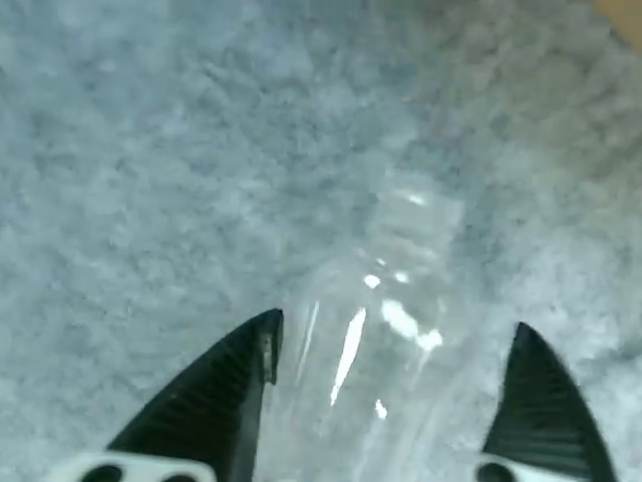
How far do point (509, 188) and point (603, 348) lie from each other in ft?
0.19

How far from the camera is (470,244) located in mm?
117

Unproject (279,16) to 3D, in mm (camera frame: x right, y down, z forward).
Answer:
(-11, -48, 98)

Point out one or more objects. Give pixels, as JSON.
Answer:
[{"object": "clear bottle", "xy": [401, 252]}]

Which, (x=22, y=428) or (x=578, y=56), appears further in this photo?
(x=22, y=428)

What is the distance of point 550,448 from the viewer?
0.08m

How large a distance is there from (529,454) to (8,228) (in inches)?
5.15

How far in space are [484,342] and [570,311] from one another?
2.4 centimetres

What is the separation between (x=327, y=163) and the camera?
0.11 meters

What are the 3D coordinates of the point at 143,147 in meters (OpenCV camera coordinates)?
(-0.045, -0.023, 0.109)

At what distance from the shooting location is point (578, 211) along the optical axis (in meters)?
0.11

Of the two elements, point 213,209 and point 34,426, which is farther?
point 34,426

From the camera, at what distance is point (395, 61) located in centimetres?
10.1

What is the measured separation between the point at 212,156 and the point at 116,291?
0.157 feet

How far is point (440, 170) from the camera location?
0.11 meters

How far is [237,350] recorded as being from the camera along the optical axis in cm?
10.5

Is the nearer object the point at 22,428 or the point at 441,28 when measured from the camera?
the point at 441,28

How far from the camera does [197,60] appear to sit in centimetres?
10.1
